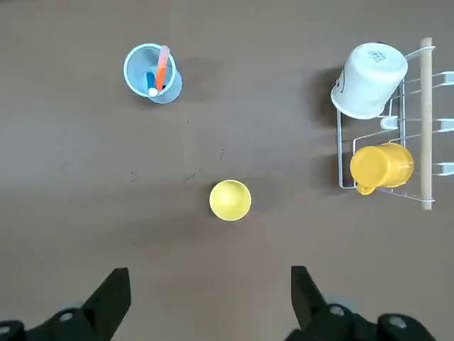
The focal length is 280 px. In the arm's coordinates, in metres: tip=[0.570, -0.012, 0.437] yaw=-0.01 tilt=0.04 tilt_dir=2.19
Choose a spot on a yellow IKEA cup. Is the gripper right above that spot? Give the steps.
Yellow IKEA cup: pixel (230, 199)
Where the gripper would land: (229, 183)
Error right in the image ≈ 0.001 m
Error up in the image ≈ -0.033 m
Image right, in the arm's axes = (cos(yaw), sin(yaw)) = (cos(-0.01), sin(-0.01)) = (1.000, -0.010)
Image up, in the arm's axes = (-sin(yaw), cos(yaw)) = (0.010, 1.000)
Move = error right · image right + error up · image up = 0.001 · (1.000, -0.010) + (-0.033) · (0.010, 1.000) = (0.001, -0.033) m
Goal = tip + move = (0.570, -0.012) + (0.001, -0.033) = (0.571, -0.045) m
Distance to move = √(0.001² + (-0.033)²) = 0.033 m
Lined up (within 0.02 m)? 0.033 ≥ 0.02, so no
